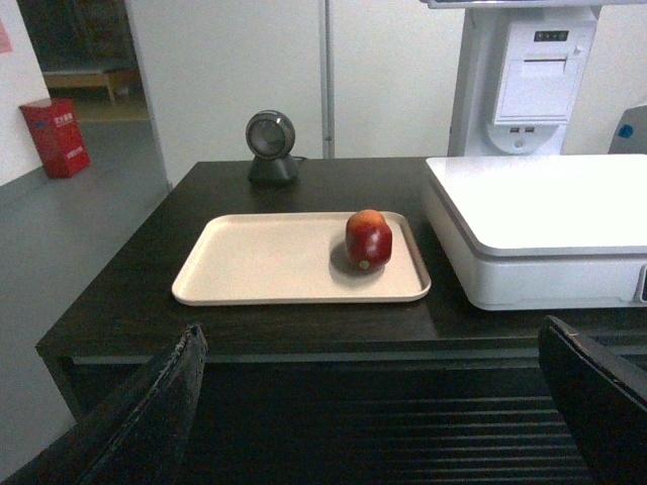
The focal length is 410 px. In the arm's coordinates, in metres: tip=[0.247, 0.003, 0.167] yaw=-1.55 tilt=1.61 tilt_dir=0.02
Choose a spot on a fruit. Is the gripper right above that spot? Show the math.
Fruit: at (367, 239)
Spot straight below the gripper: below the picture
Gap right in the picture ≈ 0.033 m
Gap up in the picture ≈ 0.350 m
Picture right, in the arm's axes = (cos(yaw), sin(yaw)) = (cos(-1.55), sin(-1.55)) = (0.021, -1.000)
Picture up, in the arm's axes = (-sin(yaw), cos(yaw)) = (1.000, 0.021)
Move = gap right · picture right + gap up · picture up = 0.033 · (0.021, -1.000) + 0.350 · (1.000, 0.021) = (0.351, -0.026) m
Target = tip + move = (0.247, 0.003) + (0.351, -0.026) = (0.598, -0.023) m
Distance to move = √(0.351² + (-0.026)²) = 0.352 m
Lined up (within 0.02 m)? 0.352 ≥ 0.02, so no
